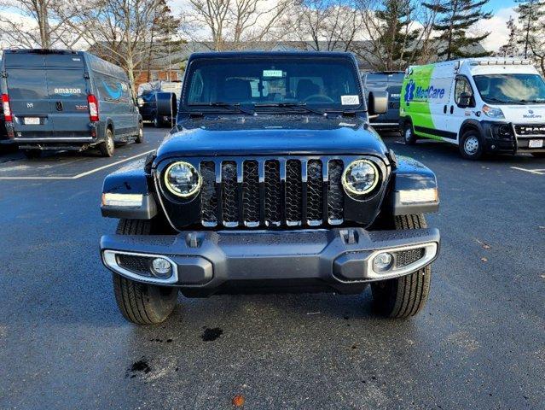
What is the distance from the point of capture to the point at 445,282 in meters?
3.67

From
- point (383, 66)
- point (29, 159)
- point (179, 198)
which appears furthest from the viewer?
point (383, 66)

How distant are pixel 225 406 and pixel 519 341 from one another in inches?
76.7

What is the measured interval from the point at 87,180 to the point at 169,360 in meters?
6.66

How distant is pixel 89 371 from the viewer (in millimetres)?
2492

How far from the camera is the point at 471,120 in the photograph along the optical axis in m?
10.0

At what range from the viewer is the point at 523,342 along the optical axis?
2.75 meters

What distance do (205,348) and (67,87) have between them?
30.2 ft

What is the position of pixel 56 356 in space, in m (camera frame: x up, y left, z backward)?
(-0.95, 1.35, -2.64)

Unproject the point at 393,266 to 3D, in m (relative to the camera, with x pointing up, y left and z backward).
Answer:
(-0.35, -0.68, -2.37)

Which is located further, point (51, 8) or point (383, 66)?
point (383, 66)

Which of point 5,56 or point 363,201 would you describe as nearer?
point 363,201

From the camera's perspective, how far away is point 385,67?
1426 inches

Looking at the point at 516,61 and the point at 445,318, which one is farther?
the point at 516,61

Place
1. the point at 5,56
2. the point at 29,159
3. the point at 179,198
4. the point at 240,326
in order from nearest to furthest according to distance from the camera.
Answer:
1. the point at 179,198
2. the point at 240,326
3. the point at 5,56
4. the point at 29,159

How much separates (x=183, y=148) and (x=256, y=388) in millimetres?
1418

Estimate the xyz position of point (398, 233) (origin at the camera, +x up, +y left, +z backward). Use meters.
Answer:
(-0.16, -0.71, -2.38)

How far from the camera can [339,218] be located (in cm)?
254

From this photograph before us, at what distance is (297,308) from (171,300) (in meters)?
0.95

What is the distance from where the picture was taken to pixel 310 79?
371 cm

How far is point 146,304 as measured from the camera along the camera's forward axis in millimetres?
2791

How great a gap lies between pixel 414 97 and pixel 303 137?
11647mm

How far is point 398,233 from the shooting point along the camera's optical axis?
2.38 m
